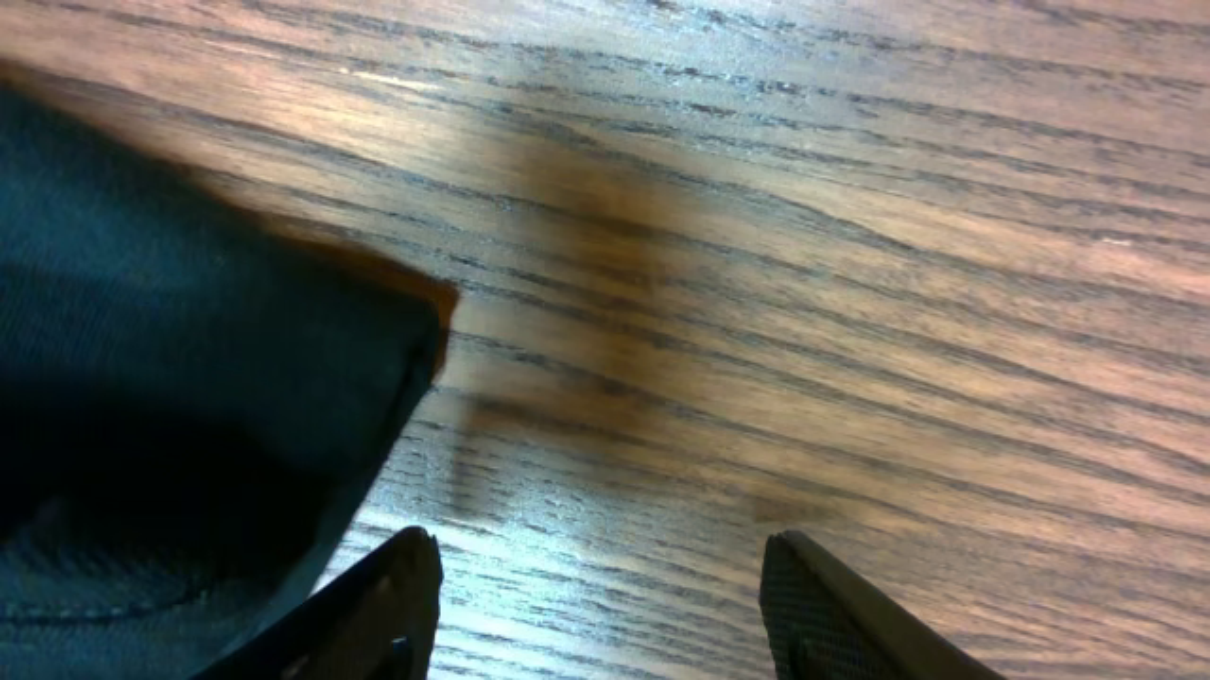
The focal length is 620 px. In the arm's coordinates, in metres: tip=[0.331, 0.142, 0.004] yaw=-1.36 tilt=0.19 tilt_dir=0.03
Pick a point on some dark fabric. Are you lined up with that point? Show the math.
Dark fabric: at (216, 369)
Where the gripper would land: (596, 516)
Offset right in the image: about -0.059 m
Offset up in the image: about 0.029 m
Image right, in the arm's axes = (cos(yaw), sin(yaw)) = (cos(-1.36), sin(-1.36)) = (0.209, -0.978)
Image up, in the arm's axes = (-sin(yaw), cos(yaw)) = (0.978, 0.209)
Move = offset right * image right + offset up * image up = -0.059 * (0.209, -0.978) + 0.029 * (0.978, 0.209) = (0.016, 0.064) m
Target = tip + move = (0.331, 0.142) + (0.016, 0.064) = (0.347, 0.206) m
Distance to move = sqrt(0.016^2 + 0.064^2) = 0.066 m
Lined up (within 0.02 m)? 0.066 >= 0.02, so no
